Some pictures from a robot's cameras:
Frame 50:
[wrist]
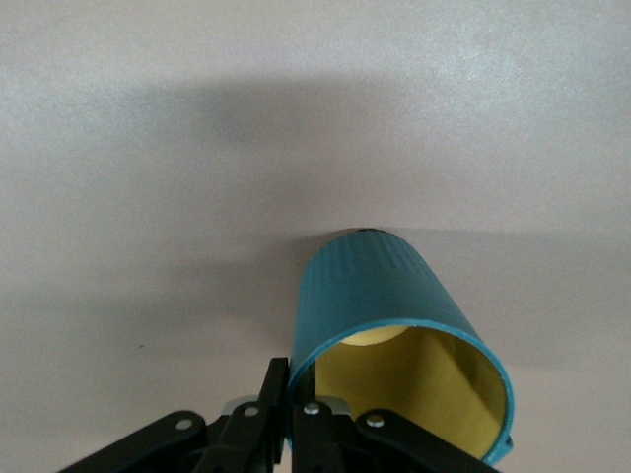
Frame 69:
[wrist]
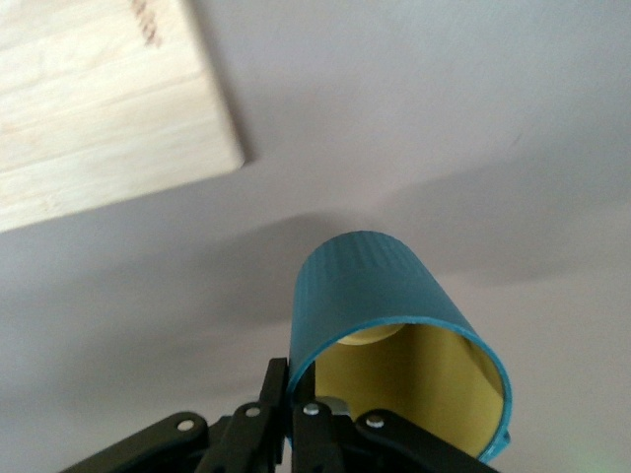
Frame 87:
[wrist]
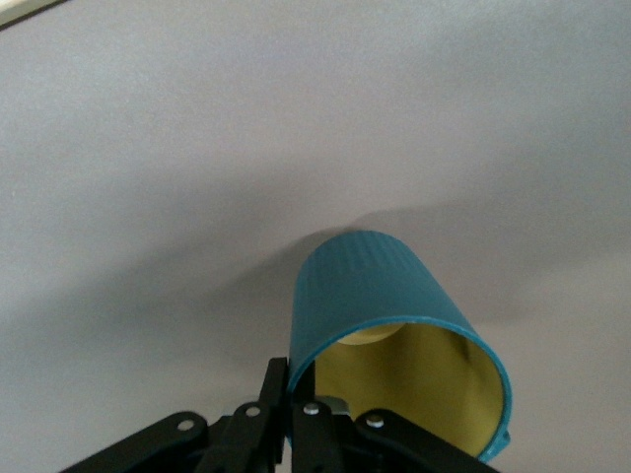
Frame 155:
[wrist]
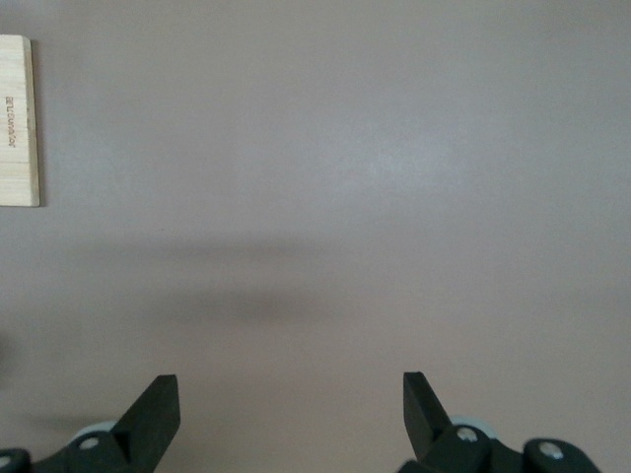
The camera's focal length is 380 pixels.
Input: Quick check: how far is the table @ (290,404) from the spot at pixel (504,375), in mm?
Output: 334mm
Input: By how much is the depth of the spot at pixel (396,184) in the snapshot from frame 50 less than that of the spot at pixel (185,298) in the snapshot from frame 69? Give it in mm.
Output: 122mm
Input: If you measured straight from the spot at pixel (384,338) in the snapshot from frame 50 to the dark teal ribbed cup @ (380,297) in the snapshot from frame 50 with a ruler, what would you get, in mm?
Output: 103mm
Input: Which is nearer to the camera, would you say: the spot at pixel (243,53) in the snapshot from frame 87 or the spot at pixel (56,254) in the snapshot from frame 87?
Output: The spot at pixel (243,53) in the snapshot from frame 87
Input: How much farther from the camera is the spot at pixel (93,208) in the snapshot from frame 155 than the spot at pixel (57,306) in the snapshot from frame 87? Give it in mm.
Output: 299mm
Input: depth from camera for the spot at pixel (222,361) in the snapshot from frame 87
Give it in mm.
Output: 282mm
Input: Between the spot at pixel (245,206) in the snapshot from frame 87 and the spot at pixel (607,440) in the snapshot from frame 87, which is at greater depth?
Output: The spot at pixel (607,440) in the snapshot from frame 87
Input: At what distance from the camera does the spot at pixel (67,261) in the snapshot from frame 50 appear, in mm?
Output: 243mm
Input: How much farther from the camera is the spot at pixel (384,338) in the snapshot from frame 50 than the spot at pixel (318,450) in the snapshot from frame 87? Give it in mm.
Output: 145mm
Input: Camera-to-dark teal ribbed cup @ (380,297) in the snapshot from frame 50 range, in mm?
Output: 142mm
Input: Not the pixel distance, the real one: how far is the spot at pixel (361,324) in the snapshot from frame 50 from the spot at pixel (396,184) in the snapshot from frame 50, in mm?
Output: 97mm
